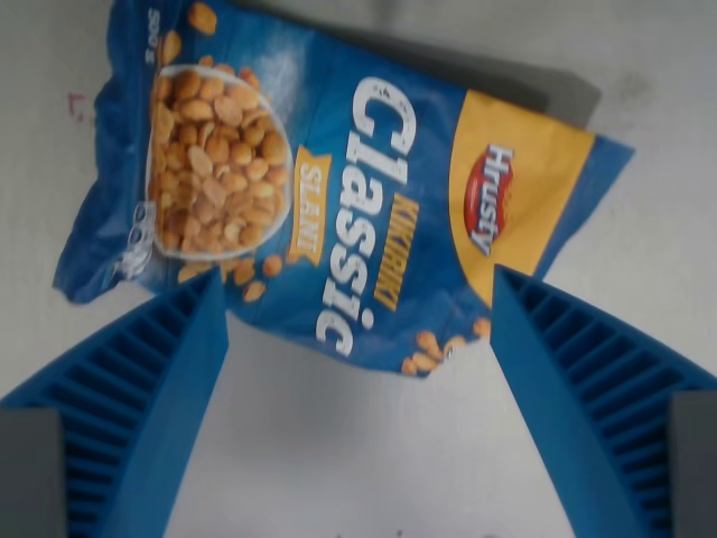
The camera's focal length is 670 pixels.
How much more remote from the camera is the point at column 667, row 308 than the point at column 476, row 243? Reply in plain English.
The depth of the point at column 667, row 308 exceeds that of the point at column 476, row 243 by 46mm.
Which is farther from the spot the photo was taken from, the point at column 466, row 163 or the point at column 344, row 479? Reply in plain English.
Of the two, the point at column 466, row 163 and the point at column 344, row 479, the farther is the point at column 344, row 479.
Please report the distance between the lens and the point at column 426, row 70. Reply in plain English.
The z-distance from the camera to the point at column 426, row 70 is 299mm.
Guess how far the point at column 45, row 105 is from the lens. Reply in plain English.
From the viewpoint of this photo, the point at column 45, row 105 is 304mm away.
camera to the point at column 108, row 46 distance pls
Reply in plain English.
The distance from the camera to the point at column 108, row 46 is 267mm.
